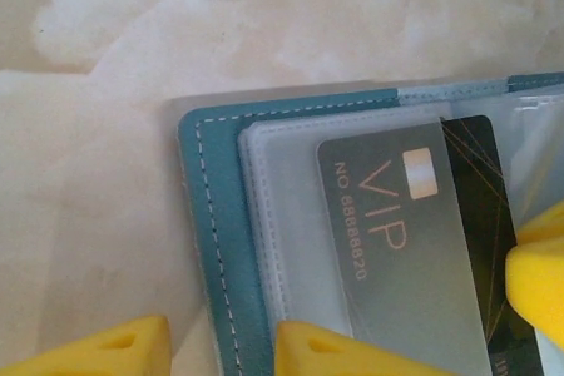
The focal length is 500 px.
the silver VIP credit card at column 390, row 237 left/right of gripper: Right
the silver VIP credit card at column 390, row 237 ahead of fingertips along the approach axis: 0.02 metres
